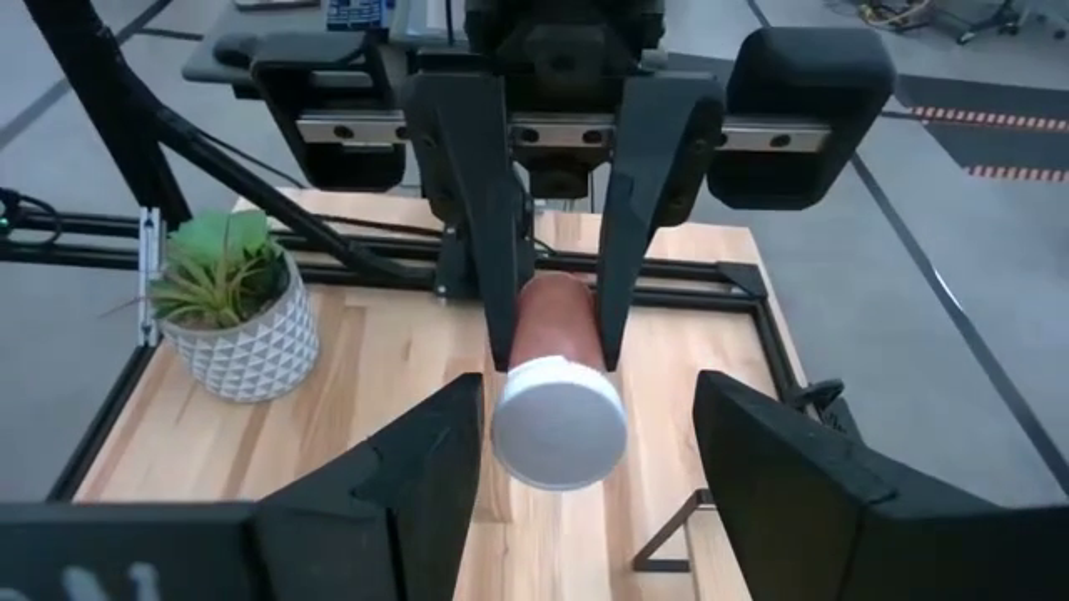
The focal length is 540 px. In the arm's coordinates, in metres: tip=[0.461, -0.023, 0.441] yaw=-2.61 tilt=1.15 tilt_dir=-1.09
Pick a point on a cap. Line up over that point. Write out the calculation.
Cap: at (558, 428)
Where the gripper would land: (595, 396)
Gap right in the picture ≈ -0.007 m
Gap up in the picture ≈ -0.005 m
Picture right, in the arm's axes = (cos(yaw), sin(yaw)) = (cos(-2.61), sin(-2.61)) = (-0.862, -0.507)
Picture up, in the arm's axes = (-sin(yaw), cos(yaw)) = (0.507, -0.862)
Move = gap right × picture right + gap up × picture up = -0.007 × (-0.862, -0.507) + (-0.005) × (0.507, -0.862) = (0.003, 0.008) m
New position = tip + move = (0.461, -0.023) + (0.003, 0.008) = (0.464, -0.015) m
Distance to move = √(0.003² + 0.008²) = 0.009 m
Already lined up (within 0.02 m)? 0.009 < 0.02, so yes
